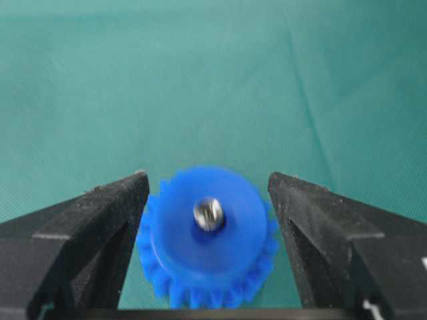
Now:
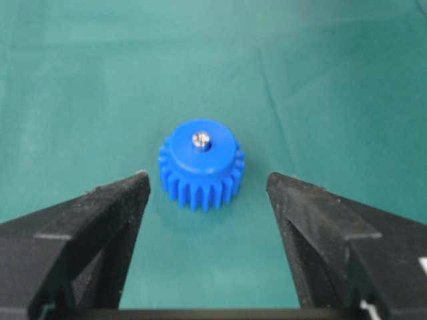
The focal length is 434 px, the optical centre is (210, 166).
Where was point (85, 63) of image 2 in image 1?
[24, 53]
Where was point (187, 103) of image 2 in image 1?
[180, 121]
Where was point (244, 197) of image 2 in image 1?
[272, 285]
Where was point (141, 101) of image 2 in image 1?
[109, 116]
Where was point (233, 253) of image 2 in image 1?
out of view
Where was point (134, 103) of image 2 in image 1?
[98, 119]
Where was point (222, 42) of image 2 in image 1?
[232, 21]
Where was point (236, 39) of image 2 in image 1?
[252, 16]
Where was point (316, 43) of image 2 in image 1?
[368, 25]
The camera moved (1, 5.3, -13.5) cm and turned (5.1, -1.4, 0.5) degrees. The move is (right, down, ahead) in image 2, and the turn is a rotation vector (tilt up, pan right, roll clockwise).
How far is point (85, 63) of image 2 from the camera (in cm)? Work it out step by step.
In image 1: (24, 53)
Lens distortion: small
With the camera's turn undone = (24, 53) rotated by (-5.1, 1.4, -0.5) degrees = (39, 96)
Parallax in x = 39 - 85 = -46 px
Pixels from centre = 39 - 210 = -171 px
Depth = (focal length * move right - pixels from centre * move ahead) / parallax = (434 * 1 - (-171) * (-13.5)) / (-46) = (434 - 2308.5) / (-46) = -1874.5 / (-46) = 40.8 cm
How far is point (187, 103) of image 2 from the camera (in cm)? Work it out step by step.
In image 1: (180, 121)
Lens distortion: small
With the camera's turn undone = (180, 121) rotated by (-5.1, 1.4, -0.5) degrees = (191, 160)
Parallax in y = 160 - 103 = 57 px
Pixels from centre = 160 - 166 = -6 px
Depth = (focal length * move down - pixels from centre * move ahead) / parallax = (434 * 5.3 - (-6) * (-13.5)) / 57 = (2300.2 - 81) / 57 = 2219.2 / 57 = 38.9 cm
